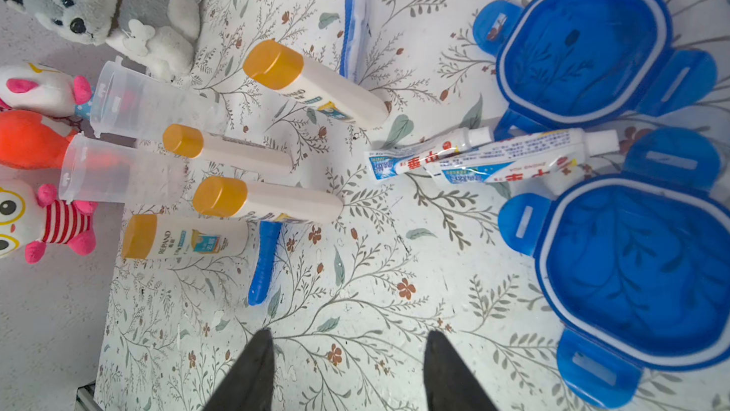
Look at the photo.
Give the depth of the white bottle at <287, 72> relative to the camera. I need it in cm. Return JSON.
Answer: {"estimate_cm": 20.9}
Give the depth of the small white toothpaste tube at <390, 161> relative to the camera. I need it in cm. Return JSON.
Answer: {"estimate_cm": 25.6}
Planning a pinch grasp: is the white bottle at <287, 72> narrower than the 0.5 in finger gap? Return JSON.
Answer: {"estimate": false}
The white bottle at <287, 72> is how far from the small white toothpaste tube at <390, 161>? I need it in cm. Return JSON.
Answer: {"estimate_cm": 9.9}
